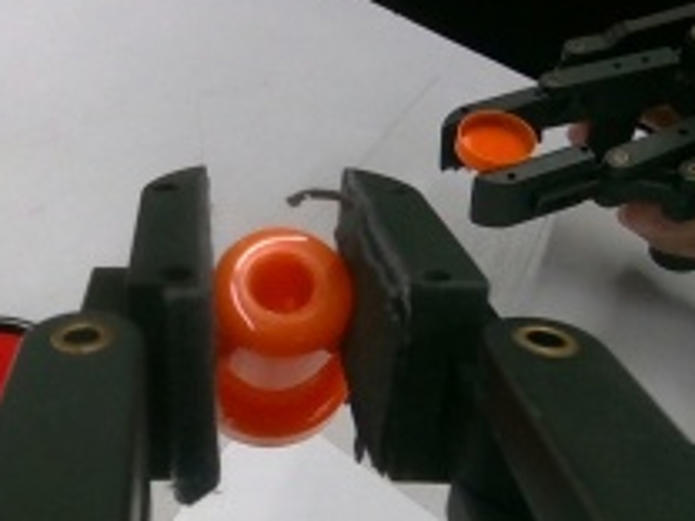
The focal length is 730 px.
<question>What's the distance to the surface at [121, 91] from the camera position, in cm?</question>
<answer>approx. 34.3 centimetres</answer>
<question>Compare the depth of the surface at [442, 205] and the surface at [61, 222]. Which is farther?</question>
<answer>the surface at [442, 205]</answer>
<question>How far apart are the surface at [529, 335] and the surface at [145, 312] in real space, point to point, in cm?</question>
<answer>approx. 4.0 centimetres</answer>
